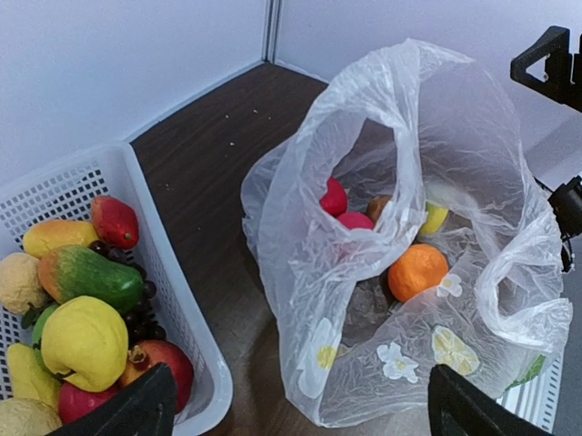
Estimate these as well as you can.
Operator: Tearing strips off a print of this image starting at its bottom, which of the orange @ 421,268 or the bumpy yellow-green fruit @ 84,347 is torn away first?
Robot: the bumpy yellow-green fruit
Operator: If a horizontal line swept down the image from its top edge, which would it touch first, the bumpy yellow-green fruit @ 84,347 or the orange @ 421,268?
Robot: the orange
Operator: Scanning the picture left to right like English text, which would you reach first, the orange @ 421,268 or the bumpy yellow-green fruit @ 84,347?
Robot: the bumpy yellow-green fruit
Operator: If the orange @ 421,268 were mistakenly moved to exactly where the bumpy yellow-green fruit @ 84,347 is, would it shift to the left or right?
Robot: left
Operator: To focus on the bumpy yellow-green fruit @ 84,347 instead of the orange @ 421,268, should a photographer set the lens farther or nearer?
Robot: nearer
